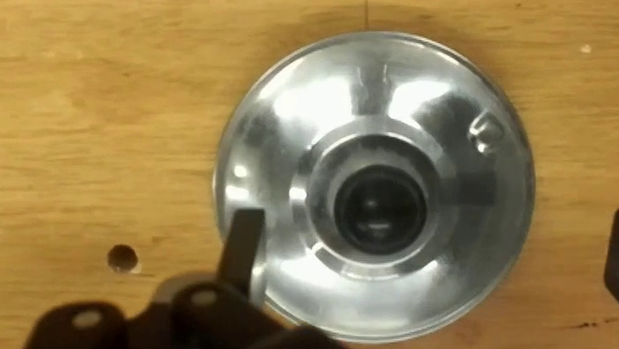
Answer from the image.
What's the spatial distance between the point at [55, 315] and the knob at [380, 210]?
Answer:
9.1 centimeters.
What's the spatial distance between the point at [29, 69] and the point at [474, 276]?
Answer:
14.2 centimeters.
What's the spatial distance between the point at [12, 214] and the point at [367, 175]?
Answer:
11.0 centimeters.
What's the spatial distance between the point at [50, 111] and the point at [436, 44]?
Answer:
11.4 centimeters.
